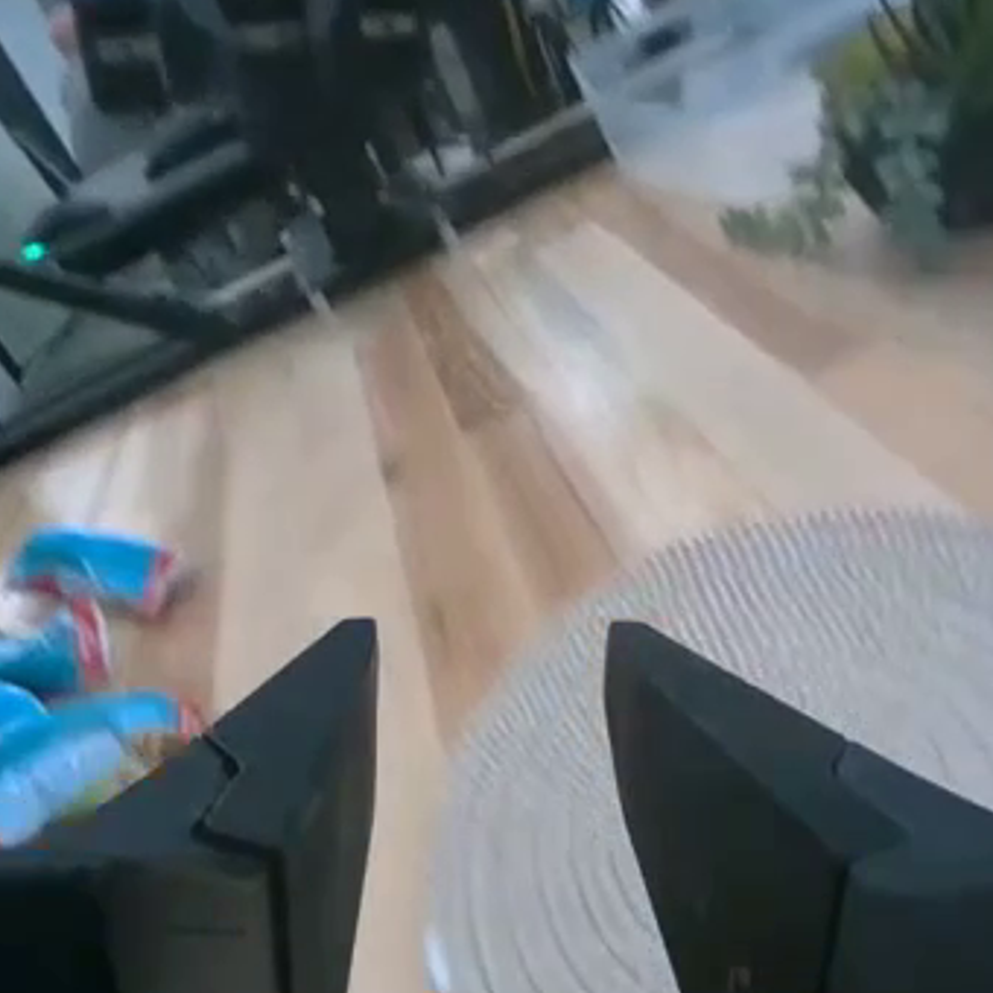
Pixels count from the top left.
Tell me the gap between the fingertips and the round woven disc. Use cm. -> 18.1
